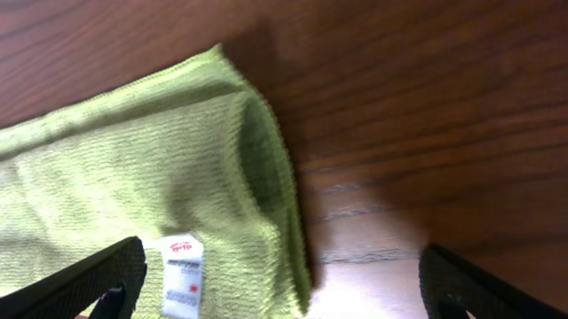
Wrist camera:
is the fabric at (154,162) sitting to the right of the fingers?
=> Nope.
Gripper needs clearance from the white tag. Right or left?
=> Right.
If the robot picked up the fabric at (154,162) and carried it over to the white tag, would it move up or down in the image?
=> Down.
